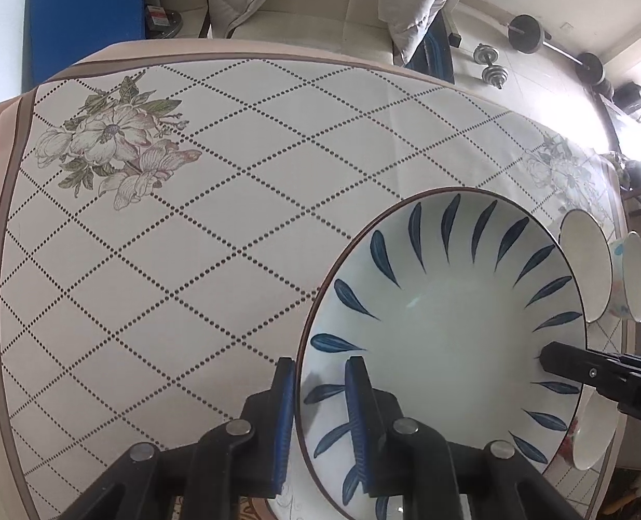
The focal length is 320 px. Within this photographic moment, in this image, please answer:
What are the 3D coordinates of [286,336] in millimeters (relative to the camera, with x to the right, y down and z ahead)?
(-26, 58, 235)

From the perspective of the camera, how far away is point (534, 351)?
15.3cm

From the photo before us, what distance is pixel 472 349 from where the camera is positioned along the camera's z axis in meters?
0.154

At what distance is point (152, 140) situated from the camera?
24.2cm

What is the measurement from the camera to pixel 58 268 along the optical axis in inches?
8.27

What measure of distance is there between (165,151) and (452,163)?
0.878 feet

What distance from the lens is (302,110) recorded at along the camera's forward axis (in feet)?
0.883

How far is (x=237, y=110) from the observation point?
10.20 inches

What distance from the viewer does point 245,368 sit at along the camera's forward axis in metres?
0.226

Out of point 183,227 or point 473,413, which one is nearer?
point 473,413

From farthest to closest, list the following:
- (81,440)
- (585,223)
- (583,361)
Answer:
1. (585,223)
2. (81,440)
3. (583,361)

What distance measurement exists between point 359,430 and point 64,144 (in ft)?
1.136

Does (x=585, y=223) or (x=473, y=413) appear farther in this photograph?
(x=585, y=223)

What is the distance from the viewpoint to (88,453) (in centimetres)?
18.6

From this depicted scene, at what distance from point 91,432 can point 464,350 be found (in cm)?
29.6

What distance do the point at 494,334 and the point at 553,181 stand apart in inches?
11.49

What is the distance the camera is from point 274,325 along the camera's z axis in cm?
23.5

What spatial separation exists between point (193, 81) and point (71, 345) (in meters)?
0.267

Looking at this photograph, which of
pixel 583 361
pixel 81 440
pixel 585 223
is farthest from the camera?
pixel 585 223

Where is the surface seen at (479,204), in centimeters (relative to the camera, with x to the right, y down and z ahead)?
(8.1, -2.9, 14.6)

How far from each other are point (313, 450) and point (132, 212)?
0.227 meters

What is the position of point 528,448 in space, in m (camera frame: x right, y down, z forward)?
(0.126, 0.110, 0.135)

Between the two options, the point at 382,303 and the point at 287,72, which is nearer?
the point at 382,303
